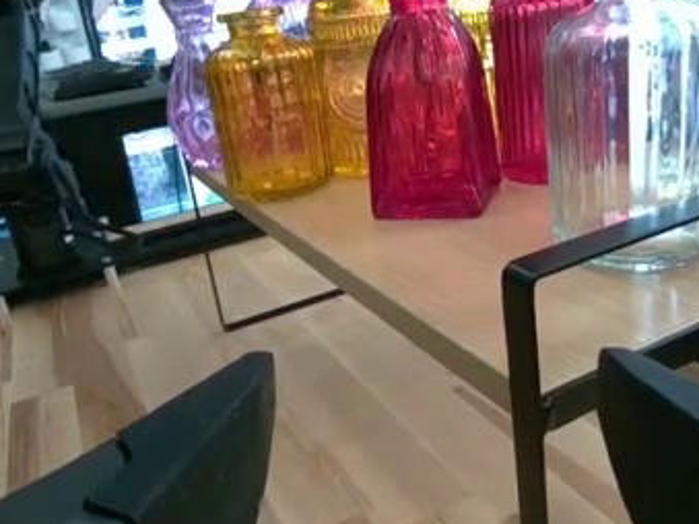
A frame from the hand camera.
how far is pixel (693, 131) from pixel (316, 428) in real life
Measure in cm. 28.6 centimetres.
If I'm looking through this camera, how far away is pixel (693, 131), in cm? 20.5 centimetres.
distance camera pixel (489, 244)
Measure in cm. 26.2 centimetres.
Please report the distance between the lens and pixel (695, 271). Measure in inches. 8.3 inches.
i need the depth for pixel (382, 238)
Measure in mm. 289 millimetres.
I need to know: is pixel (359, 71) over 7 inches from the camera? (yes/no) Yes.
